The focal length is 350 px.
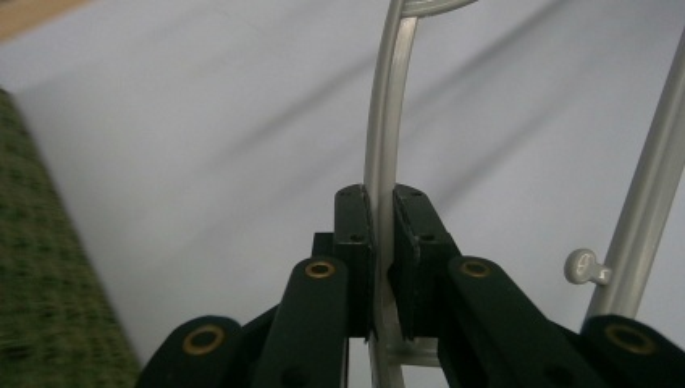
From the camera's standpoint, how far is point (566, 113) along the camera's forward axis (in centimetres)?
24.0

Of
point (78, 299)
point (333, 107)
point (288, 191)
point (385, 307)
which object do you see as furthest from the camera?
point (333, 107)

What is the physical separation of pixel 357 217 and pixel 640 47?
30.2 cm

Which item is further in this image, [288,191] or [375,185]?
[288,191]

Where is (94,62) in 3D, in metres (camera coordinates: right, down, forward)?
(-0.199, -0.105, 0.278)

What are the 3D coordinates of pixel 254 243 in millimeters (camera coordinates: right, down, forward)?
(-53, 30, 209)

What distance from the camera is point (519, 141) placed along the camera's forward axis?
0.762 feet

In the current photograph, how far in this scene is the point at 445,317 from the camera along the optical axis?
0.076m

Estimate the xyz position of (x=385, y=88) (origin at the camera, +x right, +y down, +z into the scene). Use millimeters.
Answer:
(13, -33, 108)

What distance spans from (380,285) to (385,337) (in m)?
0.013

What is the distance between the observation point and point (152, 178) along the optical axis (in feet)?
0.758

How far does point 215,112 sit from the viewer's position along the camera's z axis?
0.252m

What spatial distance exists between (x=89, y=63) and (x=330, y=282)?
1.028ft

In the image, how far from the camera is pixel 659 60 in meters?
0.255

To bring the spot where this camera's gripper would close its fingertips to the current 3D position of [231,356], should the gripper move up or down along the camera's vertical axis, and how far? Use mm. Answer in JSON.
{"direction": "down", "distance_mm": 18}

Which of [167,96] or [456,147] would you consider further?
[167,96]

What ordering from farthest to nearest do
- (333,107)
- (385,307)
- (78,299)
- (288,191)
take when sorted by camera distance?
(333,107) > (288,191) > (78,299) > (385,307)

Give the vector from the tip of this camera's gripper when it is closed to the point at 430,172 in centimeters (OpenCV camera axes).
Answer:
(4.6, -2.1, 11.1)

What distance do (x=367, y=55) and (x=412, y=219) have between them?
0.701ft

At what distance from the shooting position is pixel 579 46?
0.874 ft

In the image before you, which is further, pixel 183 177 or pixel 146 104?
pixel 146 104

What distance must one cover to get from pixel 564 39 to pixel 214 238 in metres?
0.295

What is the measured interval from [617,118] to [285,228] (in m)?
0.235

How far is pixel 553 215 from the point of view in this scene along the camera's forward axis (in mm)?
209

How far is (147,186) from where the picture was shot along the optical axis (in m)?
0.229

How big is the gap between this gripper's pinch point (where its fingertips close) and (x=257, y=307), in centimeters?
11.3

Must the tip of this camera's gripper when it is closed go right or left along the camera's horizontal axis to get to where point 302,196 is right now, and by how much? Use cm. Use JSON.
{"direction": "left", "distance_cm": 3.5}
